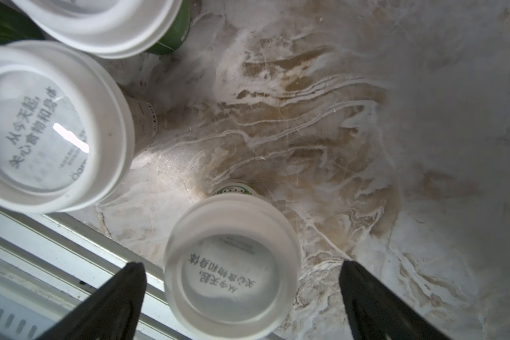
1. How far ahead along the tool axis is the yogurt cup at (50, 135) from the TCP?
2.6 cm
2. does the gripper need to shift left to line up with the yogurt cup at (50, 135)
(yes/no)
yes
